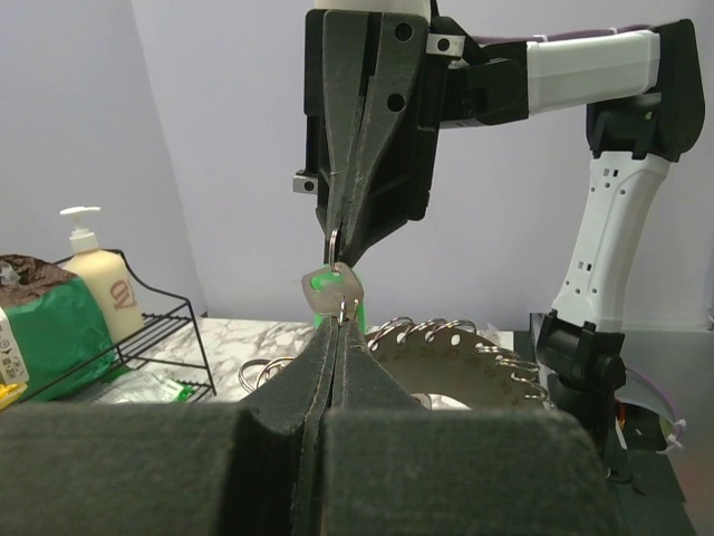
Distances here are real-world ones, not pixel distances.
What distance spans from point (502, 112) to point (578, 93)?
0.104 metres

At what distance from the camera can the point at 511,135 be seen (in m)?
0.735

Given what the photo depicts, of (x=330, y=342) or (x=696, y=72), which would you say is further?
(x=696, y=72)

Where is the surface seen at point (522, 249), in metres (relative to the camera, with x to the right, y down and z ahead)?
(0.299, -0.044, 0.800)

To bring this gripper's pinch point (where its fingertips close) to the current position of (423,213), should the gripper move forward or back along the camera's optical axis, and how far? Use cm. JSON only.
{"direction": "forward", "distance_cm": 9.6}

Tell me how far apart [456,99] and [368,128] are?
0.461ft

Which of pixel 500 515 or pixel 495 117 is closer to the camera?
pixel 500 515

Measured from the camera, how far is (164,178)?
928mm

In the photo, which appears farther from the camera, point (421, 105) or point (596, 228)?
point (596, 228)

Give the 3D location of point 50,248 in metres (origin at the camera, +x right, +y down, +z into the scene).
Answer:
(-0.497, -0.040, 0.694)

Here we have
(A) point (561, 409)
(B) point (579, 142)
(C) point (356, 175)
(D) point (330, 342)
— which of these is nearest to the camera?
(D) point (330, 342)

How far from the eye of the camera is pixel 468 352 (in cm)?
16.8

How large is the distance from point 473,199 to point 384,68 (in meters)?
0.626

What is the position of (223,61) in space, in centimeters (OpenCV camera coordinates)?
(-26.4, -40.8, 83.8)

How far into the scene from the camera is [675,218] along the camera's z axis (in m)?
0.697

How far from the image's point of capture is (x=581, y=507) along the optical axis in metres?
0.029

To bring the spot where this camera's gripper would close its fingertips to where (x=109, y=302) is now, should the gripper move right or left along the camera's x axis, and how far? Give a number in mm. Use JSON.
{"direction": "left", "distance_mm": 322}

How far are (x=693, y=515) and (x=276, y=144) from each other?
2.714 feet

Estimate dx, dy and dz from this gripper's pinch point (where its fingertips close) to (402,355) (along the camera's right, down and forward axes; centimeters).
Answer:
(2.2, 1.2, 1.2)

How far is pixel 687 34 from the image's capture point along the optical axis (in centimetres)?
38.3

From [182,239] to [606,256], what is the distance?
0.850 m

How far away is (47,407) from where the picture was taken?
0.034 meters

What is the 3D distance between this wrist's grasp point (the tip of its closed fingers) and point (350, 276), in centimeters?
3.1

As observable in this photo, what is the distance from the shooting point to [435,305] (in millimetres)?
883

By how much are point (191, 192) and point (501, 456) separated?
1030 mm

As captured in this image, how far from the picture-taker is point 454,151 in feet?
2.528

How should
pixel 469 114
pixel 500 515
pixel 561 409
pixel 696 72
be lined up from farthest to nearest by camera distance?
1. pixel 561 409
2. pixel 696 72
3. pixel 469 114
4. pixel 500 515
